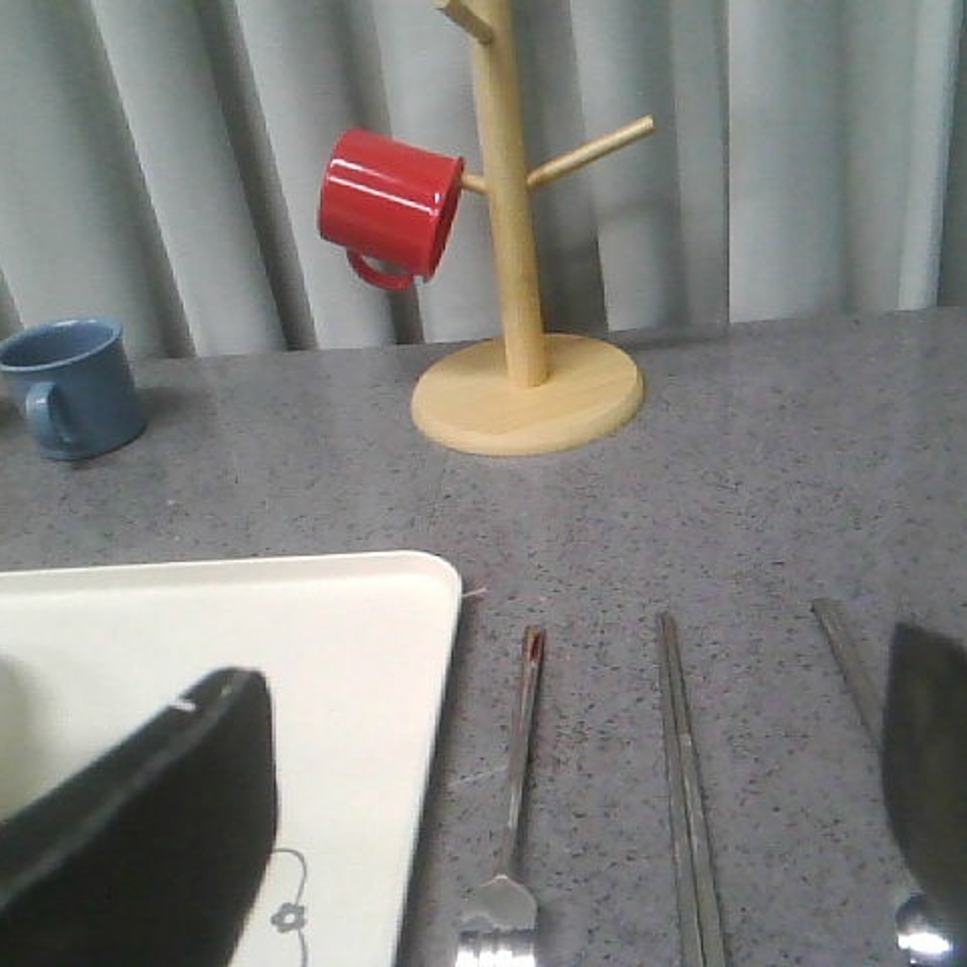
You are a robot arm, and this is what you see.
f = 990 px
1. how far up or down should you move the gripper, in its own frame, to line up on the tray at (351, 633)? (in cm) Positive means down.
16.0
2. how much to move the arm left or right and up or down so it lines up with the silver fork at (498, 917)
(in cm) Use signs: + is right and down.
[-2.6, 18.3]
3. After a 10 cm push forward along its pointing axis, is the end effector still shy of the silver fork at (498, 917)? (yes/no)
Yes.
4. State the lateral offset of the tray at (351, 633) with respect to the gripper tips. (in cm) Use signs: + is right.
-10.2
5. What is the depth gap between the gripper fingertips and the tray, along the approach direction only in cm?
29.5
